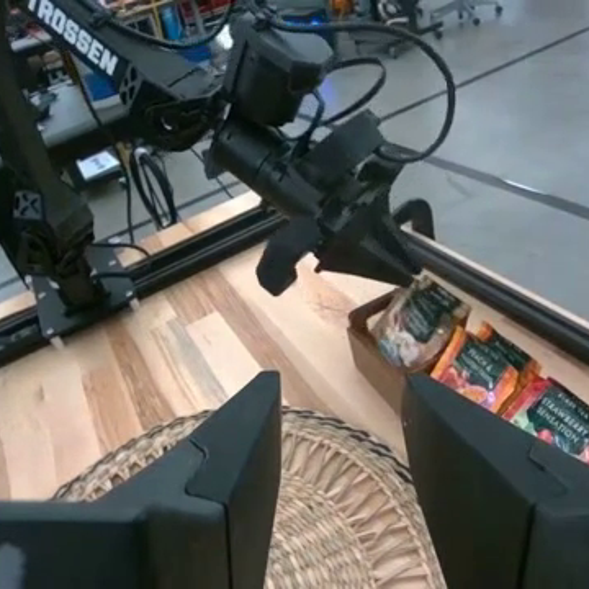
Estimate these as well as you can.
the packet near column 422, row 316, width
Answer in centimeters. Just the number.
8
